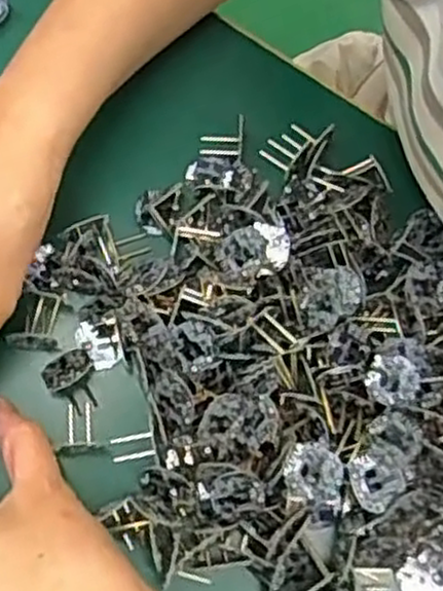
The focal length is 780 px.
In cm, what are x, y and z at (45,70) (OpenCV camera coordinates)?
(-7.7, -9.9, 32.9)

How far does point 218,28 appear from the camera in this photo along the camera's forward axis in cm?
41.8

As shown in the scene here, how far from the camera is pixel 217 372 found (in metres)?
0.375

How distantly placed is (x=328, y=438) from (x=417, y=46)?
0.588 feet

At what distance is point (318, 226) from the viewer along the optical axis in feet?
1.309

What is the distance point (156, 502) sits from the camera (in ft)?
1.192

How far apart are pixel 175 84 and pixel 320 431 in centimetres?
19.1

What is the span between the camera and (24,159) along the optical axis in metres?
0.318

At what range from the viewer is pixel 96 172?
0.400 m

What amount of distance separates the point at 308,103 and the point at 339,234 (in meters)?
0.082

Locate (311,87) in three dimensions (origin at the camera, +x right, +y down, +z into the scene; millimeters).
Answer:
(50, -116, 429)

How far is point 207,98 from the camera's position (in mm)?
418

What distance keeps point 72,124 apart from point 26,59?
0.129 ft

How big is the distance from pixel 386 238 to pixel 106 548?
0.663 feet

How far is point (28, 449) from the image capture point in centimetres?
34.2

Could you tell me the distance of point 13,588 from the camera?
0.291 m

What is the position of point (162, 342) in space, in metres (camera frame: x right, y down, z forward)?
(-0.027, 0.020, 0.357)
